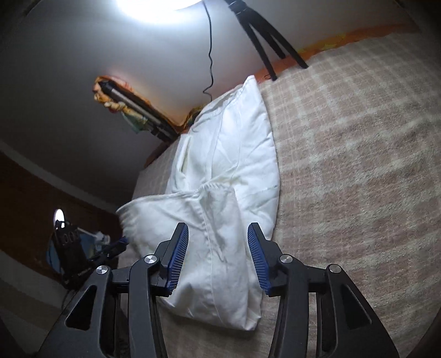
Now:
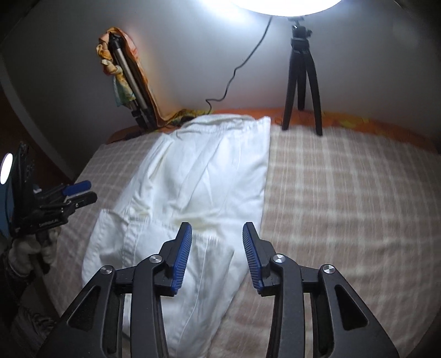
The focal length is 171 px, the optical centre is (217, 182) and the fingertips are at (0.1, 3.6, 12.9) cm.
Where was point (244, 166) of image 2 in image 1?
[246, 121]
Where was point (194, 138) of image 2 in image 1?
[206, 125]
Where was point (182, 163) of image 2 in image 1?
[202, 147]
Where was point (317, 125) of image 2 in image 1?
[298, 60]
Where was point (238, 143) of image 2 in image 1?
[236, 107]
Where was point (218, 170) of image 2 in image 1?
[228, 135]
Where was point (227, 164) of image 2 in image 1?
[233, 127]
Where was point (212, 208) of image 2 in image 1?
[231, 166]
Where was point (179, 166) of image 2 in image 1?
[200, 151]
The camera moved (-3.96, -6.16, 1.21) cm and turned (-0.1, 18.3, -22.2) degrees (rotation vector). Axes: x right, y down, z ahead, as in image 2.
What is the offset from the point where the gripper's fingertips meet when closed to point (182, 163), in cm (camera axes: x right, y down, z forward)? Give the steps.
Match in image 1: (202, 147)
Lens distortion: small
Without the rotation = (202, 147) rotated by (0.1, -18.3, 22.2) degrees = (161, 130)
Disparity in y = 130 - 163 = -33 px
Pixels from centre = 130 - 182 = -52 px
Depth = (focal length * move down - pixels from centre * move ahead) / disparity = (171 * (-6.16) - (-52) * 1.21) / (-33) = (-1053.36 - (-62.92)) / (-33) = -990.44 / (-33) = 30.0 cm
Right of the camera = (x - centre x) * depth / focal length = (182 - 217) * 30.0 / 171 = -6.1 cm
Down from the camera = (y - centre y) * depth / focal length = (163 - 182) * 30.0 / 171 = -3.3 cm
Offset = (right, down, depth) - fingertips = (-6.1, -3.3, 30.0) - (0.1, 3.6, 12.9) = (-6.2, -6.9, 17.1) cm
Between the fingers? no
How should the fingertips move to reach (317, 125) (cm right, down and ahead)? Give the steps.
Match in image 1: (298, 60)
Lens distortion: too large to triangulate
Estimated depth ≈ 25.2 cm
Right of the camera ≈ 17.7 cm
Down from the camera ≈ -10.2 cm
Offset = (right, down, depth) - fingertips = (17.7, -10.2, 25.2) - (0.1, 3.6, 12.9) = (17.6, -13.8, 12.3) cm
Between the fingers? no
